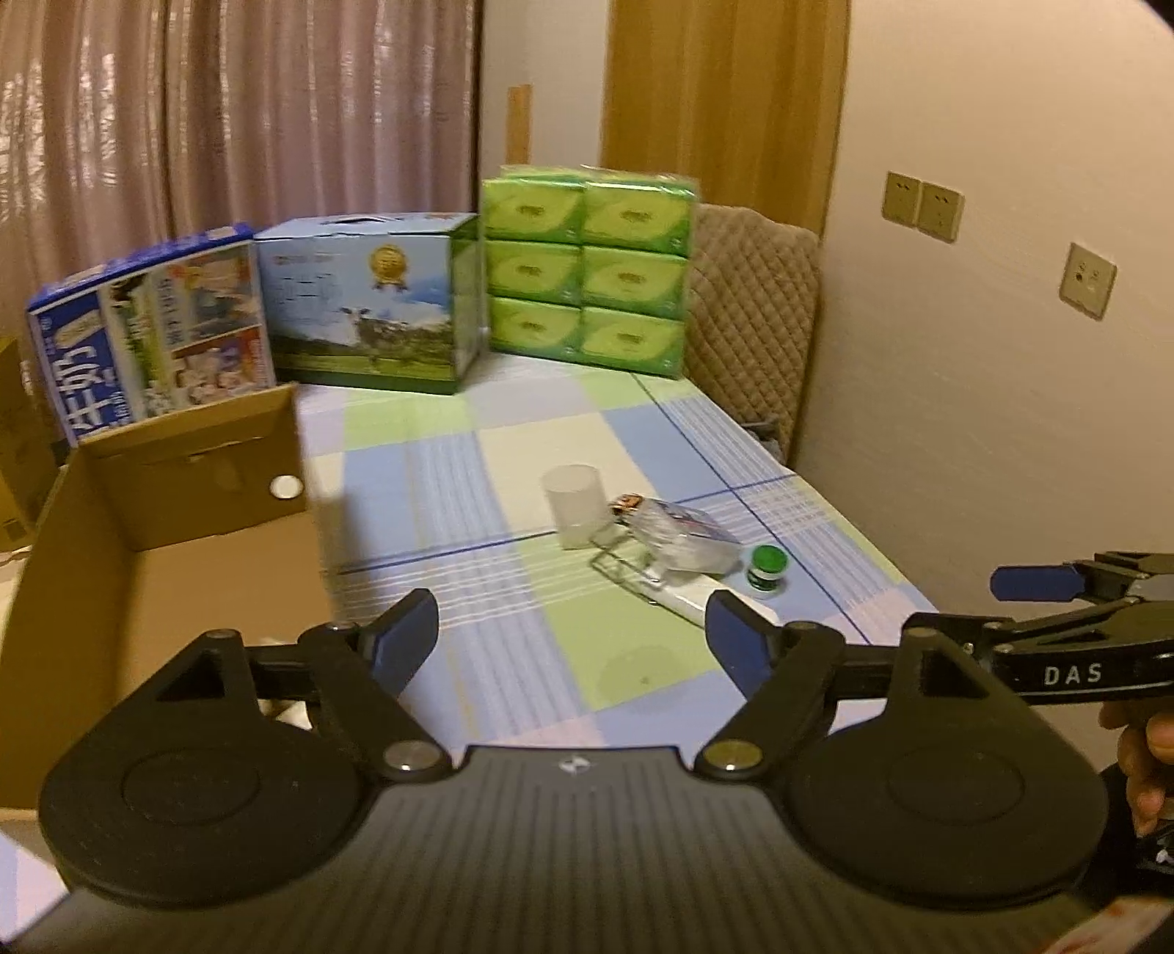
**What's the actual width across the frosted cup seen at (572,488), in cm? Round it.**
5 centimetres

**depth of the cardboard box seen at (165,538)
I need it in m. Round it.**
0.40 metres

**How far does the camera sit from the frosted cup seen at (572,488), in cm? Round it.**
47 centimetres

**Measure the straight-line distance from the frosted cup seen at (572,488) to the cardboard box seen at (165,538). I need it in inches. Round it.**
15 inches

